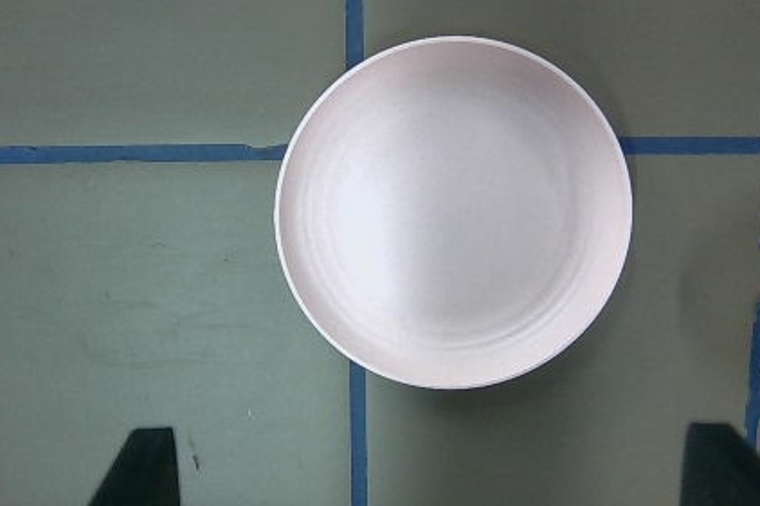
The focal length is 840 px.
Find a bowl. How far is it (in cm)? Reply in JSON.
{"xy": [454, 209], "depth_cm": 48.8}
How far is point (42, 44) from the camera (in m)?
0.480
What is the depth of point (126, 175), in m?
0.493
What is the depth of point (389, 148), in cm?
48.1
